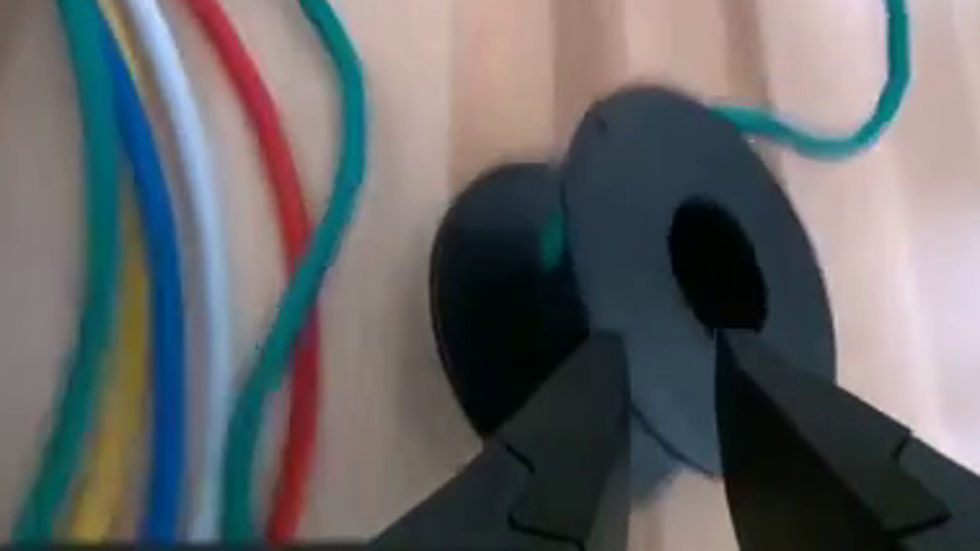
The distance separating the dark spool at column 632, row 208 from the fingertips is 27 mm.
